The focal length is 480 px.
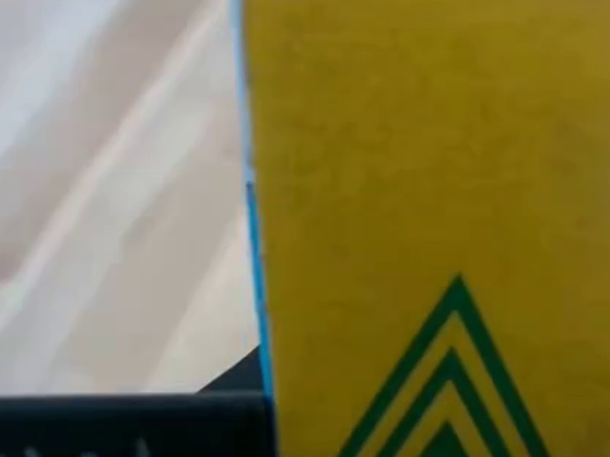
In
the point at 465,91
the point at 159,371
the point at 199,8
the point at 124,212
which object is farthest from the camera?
the point at 199,8

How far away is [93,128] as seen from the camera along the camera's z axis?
318 mm

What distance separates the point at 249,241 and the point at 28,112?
159mm

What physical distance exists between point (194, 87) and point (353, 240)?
0.309 m

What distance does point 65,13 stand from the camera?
13.26 inches

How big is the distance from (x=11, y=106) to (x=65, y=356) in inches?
6.27

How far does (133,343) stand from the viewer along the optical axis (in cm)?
28.6

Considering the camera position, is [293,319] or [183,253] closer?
[293,319]

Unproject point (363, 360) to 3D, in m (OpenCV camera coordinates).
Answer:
(0.007, 0.016, 0.056)

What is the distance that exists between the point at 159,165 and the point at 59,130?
0.210 ft

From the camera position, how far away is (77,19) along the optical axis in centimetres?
33.7

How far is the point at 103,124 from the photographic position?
0.320 metres

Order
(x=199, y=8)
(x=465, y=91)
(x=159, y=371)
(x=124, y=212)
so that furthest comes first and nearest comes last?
(x=199, y=8), (x=124, y=212), (x=159, y=371), (x=465, y=91)

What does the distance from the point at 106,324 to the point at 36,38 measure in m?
0.194

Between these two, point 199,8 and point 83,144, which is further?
point 199,8

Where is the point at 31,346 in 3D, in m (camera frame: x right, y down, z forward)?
(-0.150, 0.065, 0.279)

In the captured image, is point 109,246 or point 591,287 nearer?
point 591,287

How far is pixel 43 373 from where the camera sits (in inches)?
10.86

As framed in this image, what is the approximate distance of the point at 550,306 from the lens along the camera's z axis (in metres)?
0.052

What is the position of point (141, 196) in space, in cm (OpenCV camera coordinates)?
(-10.1, -2.0, 31.0)

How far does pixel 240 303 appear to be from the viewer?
0.301 m

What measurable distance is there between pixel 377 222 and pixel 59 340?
0.277 m

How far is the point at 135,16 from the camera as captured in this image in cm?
34.4
